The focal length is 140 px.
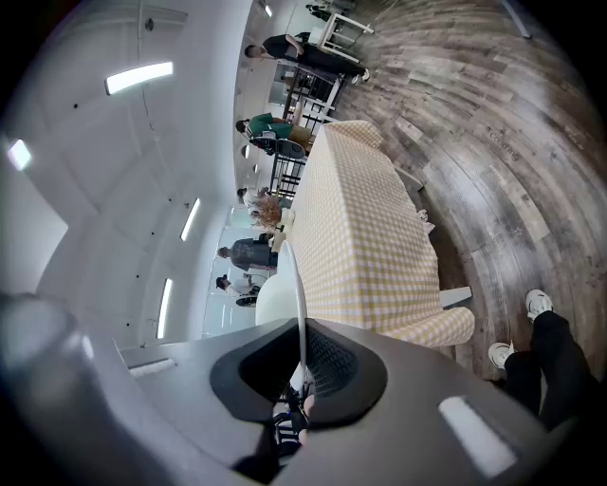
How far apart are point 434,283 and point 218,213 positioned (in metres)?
5.402

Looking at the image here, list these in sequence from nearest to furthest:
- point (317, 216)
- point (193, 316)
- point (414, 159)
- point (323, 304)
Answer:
point (323, 304)
point (317, 216)
point (414, 159)
point (193, 316)

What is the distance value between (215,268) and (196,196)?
99.31 inches

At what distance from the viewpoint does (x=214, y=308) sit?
10.416 feet

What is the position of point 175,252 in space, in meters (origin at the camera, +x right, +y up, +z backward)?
(-3.566, -0.205, -3.207)

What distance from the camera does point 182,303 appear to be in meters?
2.915

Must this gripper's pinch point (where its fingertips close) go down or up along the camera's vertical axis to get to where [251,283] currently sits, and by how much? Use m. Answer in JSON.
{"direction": "down", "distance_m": 0.587}

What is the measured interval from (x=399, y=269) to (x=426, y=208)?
782 mm

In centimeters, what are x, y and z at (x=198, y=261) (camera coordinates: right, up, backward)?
(-300.5, -45.4, -354.3)

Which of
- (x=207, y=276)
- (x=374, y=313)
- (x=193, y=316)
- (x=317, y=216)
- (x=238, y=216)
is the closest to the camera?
(x=374, y=313)

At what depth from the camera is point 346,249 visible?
0.877ft

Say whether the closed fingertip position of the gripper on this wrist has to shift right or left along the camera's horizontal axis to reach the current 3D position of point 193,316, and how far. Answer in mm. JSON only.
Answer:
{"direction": "left", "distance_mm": 2821}

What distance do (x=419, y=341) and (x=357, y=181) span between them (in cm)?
38.8

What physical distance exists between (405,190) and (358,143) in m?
0.295

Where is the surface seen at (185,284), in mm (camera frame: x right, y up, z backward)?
(-3194, -1042, -3145)

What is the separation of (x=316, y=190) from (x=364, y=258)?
0.350m

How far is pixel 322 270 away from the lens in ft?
1.191

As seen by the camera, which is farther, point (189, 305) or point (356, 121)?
point (189, 305)

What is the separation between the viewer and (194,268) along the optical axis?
3427 millimetres

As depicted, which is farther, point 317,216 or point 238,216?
point 238,216

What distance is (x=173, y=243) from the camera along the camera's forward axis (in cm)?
308.7

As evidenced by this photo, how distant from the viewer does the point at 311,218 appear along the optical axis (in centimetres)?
51.7

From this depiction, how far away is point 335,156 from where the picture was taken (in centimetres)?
40.4

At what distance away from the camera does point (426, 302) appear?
0.253m

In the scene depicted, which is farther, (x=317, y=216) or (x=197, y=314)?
(x=197, y=314)

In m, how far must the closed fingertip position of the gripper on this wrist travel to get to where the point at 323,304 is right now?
0.241

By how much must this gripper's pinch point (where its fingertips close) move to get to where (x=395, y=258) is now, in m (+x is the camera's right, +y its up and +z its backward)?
(0.199, 0.026, -0.162)
